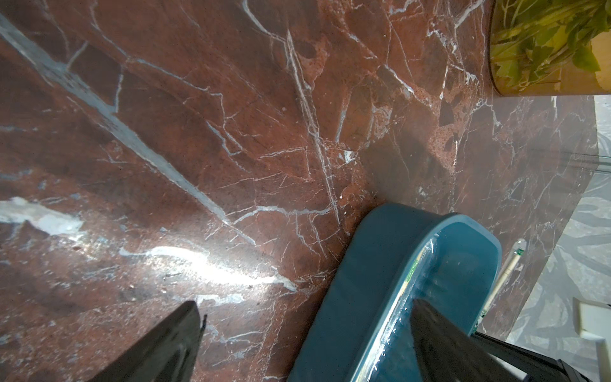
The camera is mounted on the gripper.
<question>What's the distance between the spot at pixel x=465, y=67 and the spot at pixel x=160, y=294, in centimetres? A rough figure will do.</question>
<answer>32 centimetres</answer>
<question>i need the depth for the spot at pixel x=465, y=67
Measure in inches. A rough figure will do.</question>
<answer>8 inches</answer>
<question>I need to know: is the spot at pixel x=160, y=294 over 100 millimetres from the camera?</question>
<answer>yes</answer>
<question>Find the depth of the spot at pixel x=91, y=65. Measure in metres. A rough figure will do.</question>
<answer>0.10 metres</answer>
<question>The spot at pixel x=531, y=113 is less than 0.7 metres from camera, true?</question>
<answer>yes</answer>
